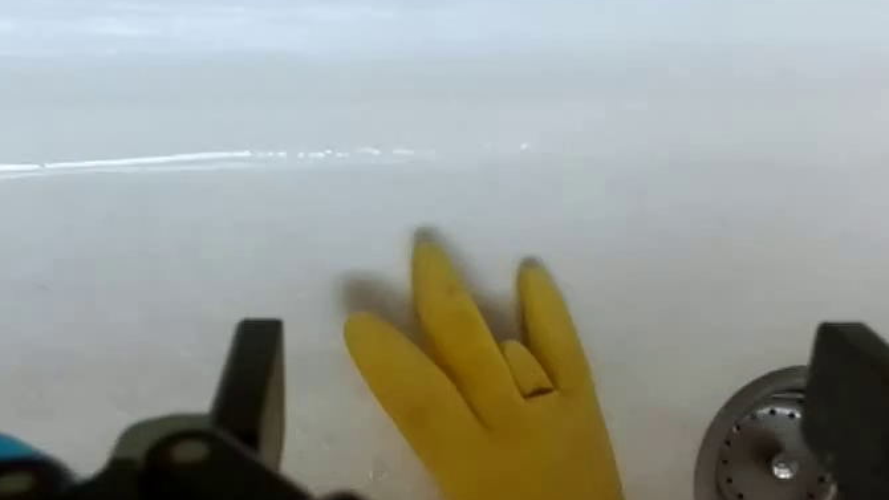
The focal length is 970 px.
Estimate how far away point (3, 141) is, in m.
0.406
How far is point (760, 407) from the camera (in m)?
0.496
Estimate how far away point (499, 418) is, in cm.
43.6
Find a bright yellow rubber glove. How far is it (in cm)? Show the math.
Pixel: (494, 409)
Edges: (426, 465), (591, 373)
Apparent size = sqrt((591 - 426)**2 + (465 - 373)**2) = 189 px
Physical size ~ 9.0 cm
Distance from the camera = focal length * physical size / apparent size = 970 * 9.0 / 189 = 46.2 cm
